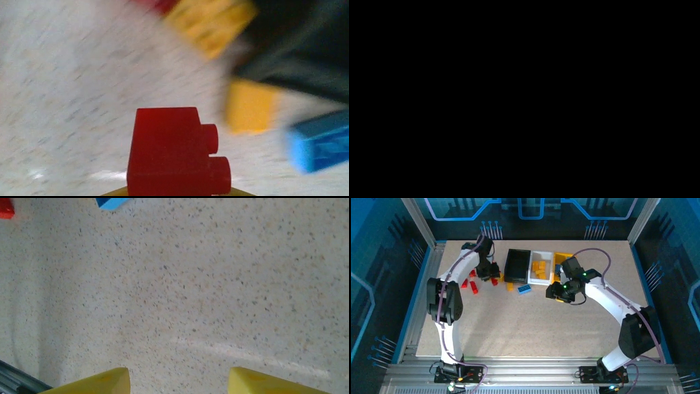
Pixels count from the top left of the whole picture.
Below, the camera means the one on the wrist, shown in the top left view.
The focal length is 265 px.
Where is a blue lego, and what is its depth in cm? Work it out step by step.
Position in the image: (333, 140)
Edge pixels: (327, 114), (341, 162)
Span in the image = √((341 - 327)² + (162 - 114)²) = 50 px
Real span ≈ 3.6 cm
Distance from the camera = focal length · real span / span in the image = 265 · 3.6 / 50 = 19.1 cm
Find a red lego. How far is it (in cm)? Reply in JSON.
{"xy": [171, 164], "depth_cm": 6.9}
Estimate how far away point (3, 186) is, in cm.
17.1
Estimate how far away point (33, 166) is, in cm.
17.1
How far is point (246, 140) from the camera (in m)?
0.199
